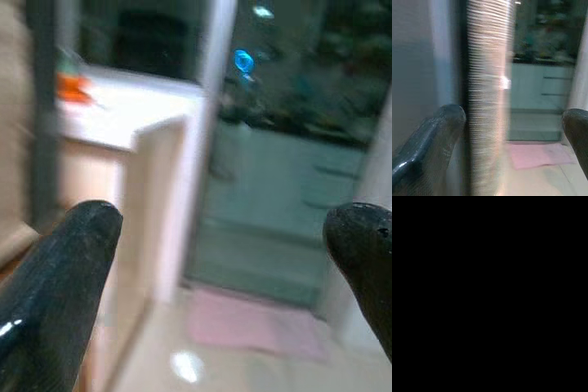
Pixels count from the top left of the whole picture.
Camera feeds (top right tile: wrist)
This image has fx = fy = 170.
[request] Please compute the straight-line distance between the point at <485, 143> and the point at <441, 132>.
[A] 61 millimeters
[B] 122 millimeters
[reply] A
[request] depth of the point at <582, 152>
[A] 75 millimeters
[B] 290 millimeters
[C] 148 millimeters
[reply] A
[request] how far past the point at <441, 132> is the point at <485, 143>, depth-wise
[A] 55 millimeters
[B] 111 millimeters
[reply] A
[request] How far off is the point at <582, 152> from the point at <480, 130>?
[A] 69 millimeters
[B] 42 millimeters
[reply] A
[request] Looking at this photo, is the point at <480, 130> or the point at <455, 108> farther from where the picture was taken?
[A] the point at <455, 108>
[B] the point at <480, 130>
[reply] B
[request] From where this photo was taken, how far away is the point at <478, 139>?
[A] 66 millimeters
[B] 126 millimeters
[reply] B
